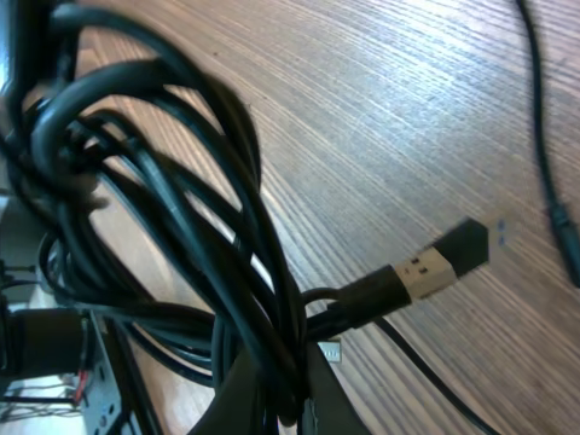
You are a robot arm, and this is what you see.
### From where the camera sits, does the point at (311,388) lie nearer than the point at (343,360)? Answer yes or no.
Yes.

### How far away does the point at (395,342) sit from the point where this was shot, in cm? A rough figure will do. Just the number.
20

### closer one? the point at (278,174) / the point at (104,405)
point at (278,174)

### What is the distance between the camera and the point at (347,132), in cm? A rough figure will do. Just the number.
24

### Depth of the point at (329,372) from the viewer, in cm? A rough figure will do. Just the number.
7

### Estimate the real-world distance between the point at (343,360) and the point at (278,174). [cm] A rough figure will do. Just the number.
13

